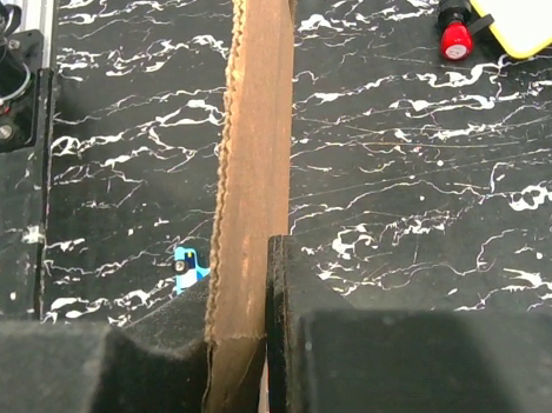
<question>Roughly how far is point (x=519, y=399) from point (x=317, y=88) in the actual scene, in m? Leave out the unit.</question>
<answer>0.551</answer>
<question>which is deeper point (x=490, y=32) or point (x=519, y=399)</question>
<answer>point (x=490, y=32)</answer>
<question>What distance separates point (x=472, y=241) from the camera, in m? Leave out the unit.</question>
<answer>0.463</answer>
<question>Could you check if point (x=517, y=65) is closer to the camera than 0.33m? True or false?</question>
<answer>False</answer>
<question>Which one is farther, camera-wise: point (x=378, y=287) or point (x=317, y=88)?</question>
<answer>point (x=317, y=88)</answer>
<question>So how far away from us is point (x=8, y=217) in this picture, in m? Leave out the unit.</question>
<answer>0.537</answer>
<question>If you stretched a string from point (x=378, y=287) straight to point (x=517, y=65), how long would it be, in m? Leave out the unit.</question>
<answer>0.331</answer>
